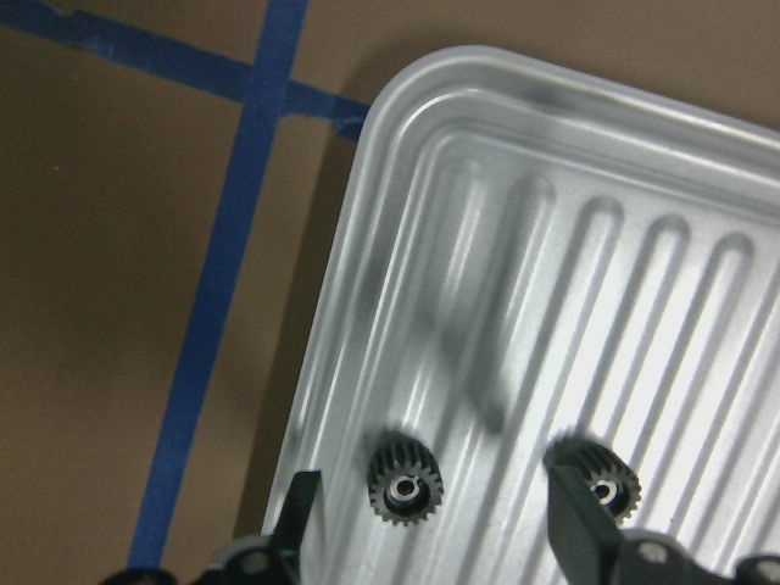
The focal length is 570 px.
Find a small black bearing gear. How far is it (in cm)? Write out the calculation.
Location: (405, 478)
Edges: (405, 436), (405, 525)
Size in the image = 525 − 436 = 89 px
Physical size ≈ 2.5 cm
Depth = focal length × physical size ÷ size in the image = 570 × 2.5 ÷ 89 = 16.0 cm
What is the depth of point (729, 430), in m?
0.173
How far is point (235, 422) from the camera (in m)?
0.167
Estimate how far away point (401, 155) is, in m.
0.151
